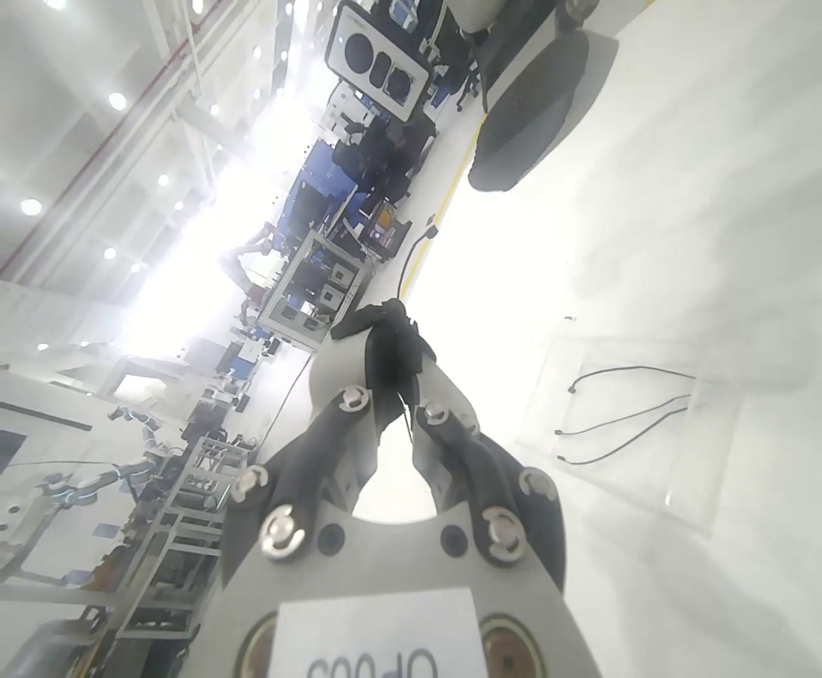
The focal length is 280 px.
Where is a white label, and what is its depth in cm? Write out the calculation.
Position in the image: (426, 634)
Endpoints: (275, 633), (478, 633)
Size in the image = 478 − 275 = 203 px
Physical size ≈ 3.4 cm
Distance = focal length × physical size / size in the image = 280 × 3.4 / 203 = 4.7 cm
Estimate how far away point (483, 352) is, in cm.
36.0
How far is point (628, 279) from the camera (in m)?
0.25
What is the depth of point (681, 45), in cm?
32.9
